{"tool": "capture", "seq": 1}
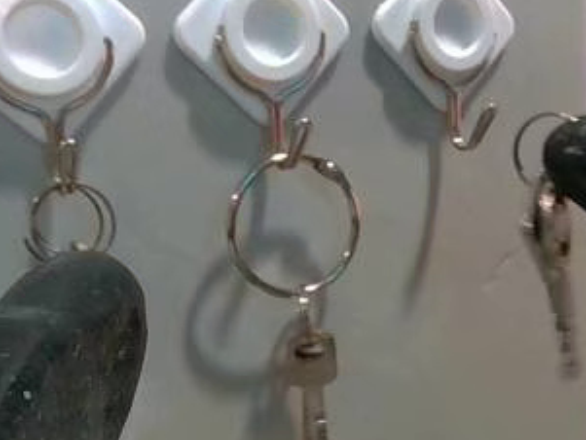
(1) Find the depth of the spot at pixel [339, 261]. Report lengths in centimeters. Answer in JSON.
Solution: {"value_cm": 24.4}
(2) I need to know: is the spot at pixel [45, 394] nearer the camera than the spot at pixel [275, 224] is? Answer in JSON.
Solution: {"value": true}
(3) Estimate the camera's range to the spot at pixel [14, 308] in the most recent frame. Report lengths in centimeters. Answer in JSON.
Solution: {"value_cm": 8.2}
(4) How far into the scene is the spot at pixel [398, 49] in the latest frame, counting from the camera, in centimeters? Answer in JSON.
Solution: {"value_cm": 24.0}
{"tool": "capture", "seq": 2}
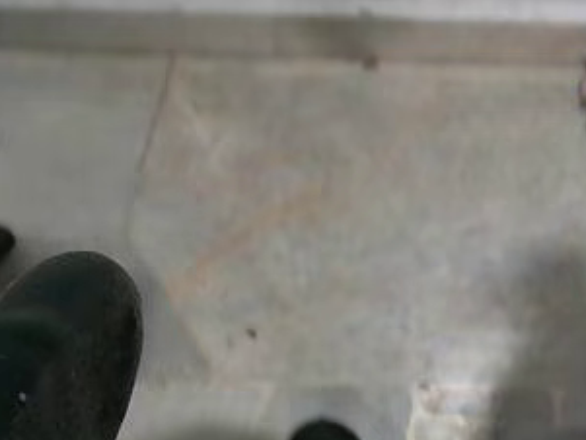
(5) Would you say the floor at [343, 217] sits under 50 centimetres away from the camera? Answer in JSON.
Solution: {"value": false}
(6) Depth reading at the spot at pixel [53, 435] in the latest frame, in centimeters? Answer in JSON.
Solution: {"value_cm": 7.4}
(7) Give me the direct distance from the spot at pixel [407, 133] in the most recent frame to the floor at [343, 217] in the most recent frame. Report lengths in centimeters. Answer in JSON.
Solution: {"value_cm": 9.5}
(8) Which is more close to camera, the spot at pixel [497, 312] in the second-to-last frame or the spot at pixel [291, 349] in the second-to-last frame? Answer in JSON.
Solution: {"value": "spot at pixel [291, 349] in the second-to-last frame"}
